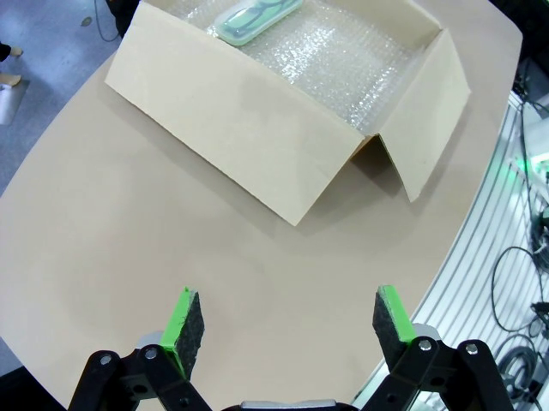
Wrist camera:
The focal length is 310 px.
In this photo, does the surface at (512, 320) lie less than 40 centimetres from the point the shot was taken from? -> No
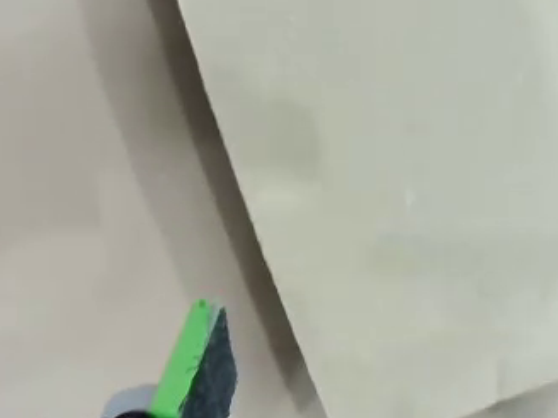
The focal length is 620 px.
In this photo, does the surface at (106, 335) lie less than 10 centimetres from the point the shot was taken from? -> No
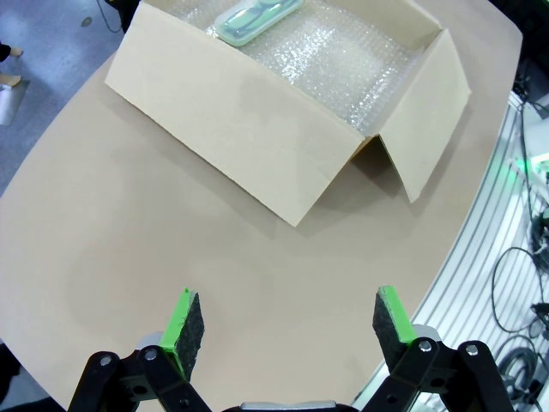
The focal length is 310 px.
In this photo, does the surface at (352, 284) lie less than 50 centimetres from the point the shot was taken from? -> Yes
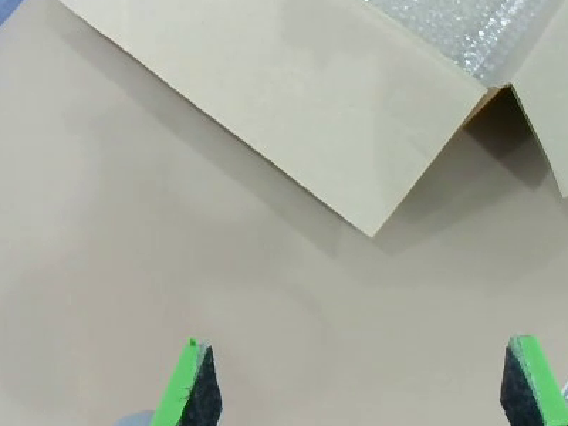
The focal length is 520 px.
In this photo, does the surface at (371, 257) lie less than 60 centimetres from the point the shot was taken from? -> Yes
